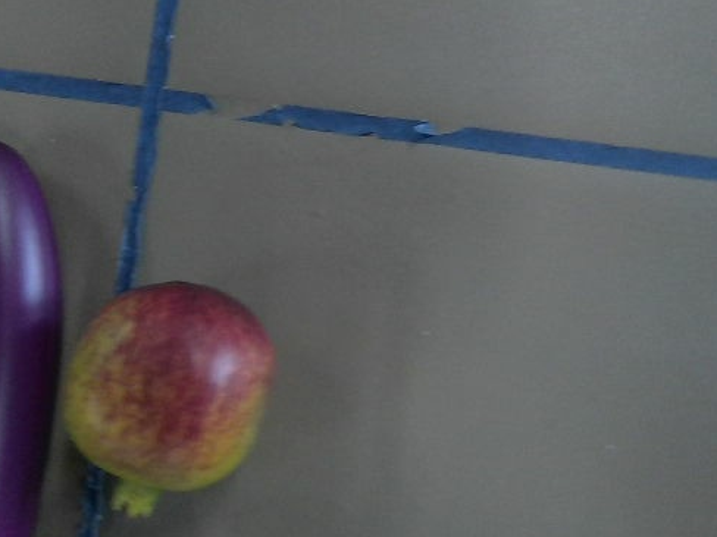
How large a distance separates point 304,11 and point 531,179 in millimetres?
126

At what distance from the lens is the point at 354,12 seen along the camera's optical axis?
303mm

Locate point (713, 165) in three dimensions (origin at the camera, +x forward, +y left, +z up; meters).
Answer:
(0.296, -0.152, 0.045)

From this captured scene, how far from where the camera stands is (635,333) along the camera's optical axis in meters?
0.29

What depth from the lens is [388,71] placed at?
302mm

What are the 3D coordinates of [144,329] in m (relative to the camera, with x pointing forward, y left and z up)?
(0.230, 0.073, -0.021)

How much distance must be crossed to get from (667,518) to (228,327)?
202mm

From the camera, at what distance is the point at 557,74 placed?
30.0 cm

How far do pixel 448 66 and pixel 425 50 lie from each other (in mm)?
13

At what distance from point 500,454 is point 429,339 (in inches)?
2.25

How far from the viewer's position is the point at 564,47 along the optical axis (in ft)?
0.98

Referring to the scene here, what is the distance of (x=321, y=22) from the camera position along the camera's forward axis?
0.995 ft

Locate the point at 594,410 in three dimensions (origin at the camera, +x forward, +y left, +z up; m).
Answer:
(0.294, -0.101, -0.061)

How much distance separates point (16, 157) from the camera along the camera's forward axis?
28.2 cm

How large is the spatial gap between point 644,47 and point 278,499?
0.25 meters

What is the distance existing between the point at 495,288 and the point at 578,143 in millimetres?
73

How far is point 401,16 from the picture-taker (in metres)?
0.30

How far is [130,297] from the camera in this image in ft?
0.79
